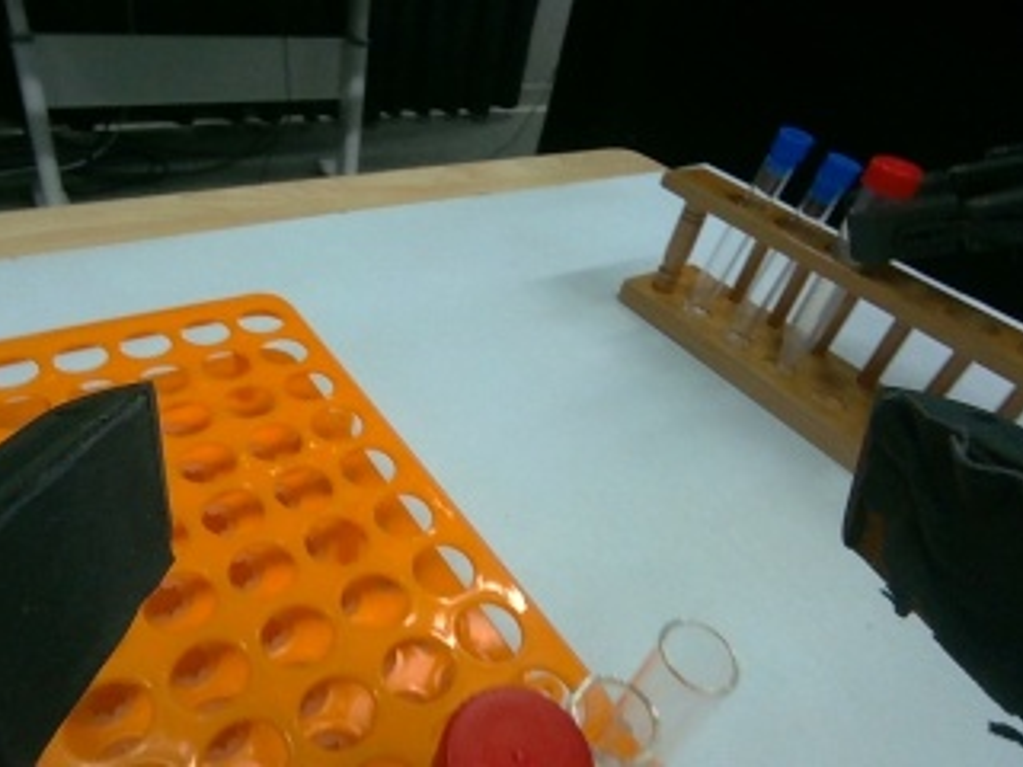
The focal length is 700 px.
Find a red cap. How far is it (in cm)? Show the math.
Location: (509, 730)
Edge pixels: (449, 727), (577, 727)
Size in pixels = 577 - 449 = 128 px
Real size ≈ 1.7 cm
Distance = focal length · real size / size in pixels = 700 · 1.7 / 128 = 9.3 cm
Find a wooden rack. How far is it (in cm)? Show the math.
Location: (816, 391)
Edge pixels: (817, 447), (906, 273)
Size in pixels = √((906 - 817)² + (447 - 273)²) = 195 px
Real size ≈ 9.2 cm
Distance = focal length · real size / size in pixels = 700 · 9.2 / 195 = 33.0 cm
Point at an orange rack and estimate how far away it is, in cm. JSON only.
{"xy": [340, 615], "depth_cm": 18.2}
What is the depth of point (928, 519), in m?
0.072
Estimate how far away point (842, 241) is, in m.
0.333
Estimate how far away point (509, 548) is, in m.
0.270
